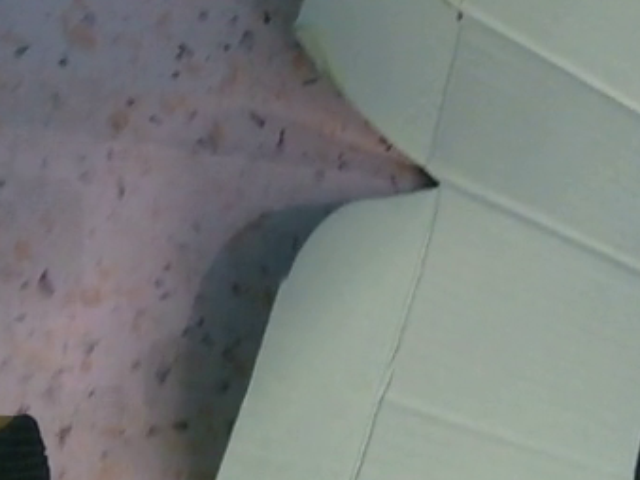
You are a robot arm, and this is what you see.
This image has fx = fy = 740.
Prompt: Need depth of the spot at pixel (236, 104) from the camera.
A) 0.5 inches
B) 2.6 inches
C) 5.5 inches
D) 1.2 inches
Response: C) 5.5 inches

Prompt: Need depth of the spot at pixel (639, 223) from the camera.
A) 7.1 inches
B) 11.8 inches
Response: A) 7.1 inches

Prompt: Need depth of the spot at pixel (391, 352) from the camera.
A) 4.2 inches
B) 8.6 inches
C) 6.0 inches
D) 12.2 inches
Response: C) 6.0 inches

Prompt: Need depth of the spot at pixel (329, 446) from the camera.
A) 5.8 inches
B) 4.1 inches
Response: A) 5.8 inches

